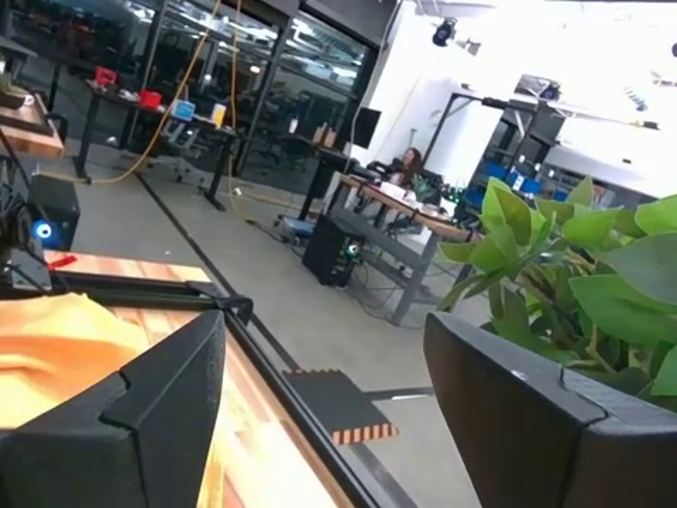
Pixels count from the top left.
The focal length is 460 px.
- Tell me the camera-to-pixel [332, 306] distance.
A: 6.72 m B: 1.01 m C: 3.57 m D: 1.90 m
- C
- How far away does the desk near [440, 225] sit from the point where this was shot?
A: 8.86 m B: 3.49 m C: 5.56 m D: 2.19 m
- B
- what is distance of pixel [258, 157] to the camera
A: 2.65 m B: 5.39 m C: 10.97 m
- B
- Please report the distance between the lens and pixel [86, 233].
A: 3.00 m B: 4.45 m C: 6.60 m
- A
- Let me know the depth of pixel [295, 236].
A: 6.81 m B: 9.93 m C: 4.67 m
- C
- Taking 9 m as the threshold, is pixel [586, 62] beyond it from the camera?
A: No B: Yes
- A
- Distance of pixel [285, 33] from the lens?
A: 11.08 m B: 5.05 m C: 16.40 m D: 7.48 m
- B
